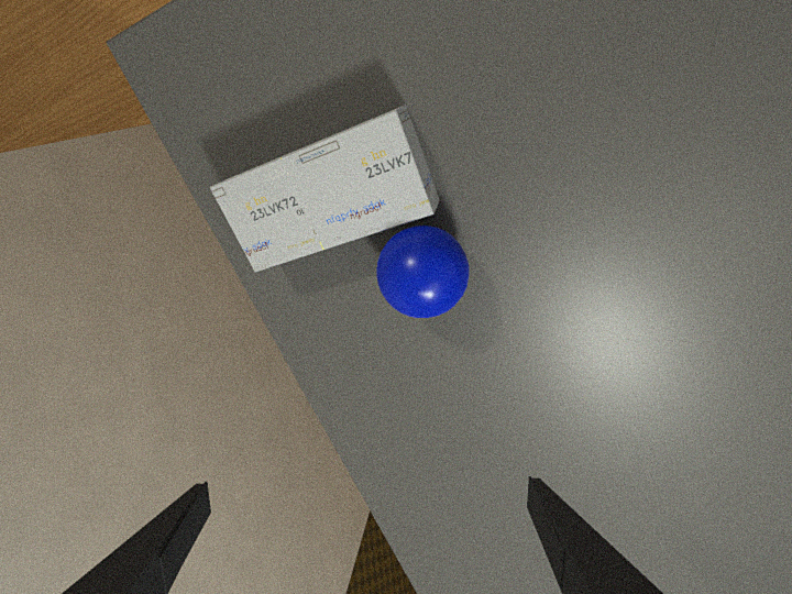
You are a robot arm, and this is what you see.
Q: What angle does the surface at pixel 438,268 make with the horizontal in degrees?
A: 38 degrees.
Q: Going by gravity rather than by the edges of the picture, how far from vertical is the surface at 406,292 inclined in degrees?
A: 79 degrees.
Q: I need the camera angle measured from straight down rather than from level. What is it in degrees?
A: 29 degrees.
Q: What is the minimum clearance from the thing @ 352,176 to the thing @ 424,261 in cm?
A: 0.6 centimetres.
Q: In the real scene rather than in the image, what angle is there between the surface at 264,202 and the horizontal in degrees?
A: 0 degrees.
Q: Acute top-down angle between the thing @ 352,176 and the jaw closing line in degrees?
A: 21 degrees.
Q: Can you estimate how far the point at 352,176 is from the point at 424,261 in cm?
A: 7.7 centimetres.
